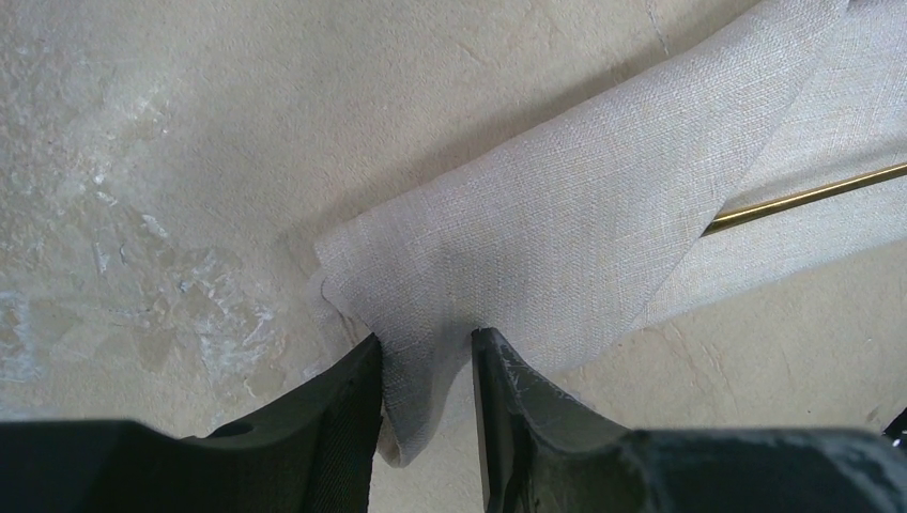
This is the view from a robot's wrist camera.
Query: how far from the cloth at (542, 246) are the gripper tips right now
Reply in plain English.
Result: It's 4.5 cm.
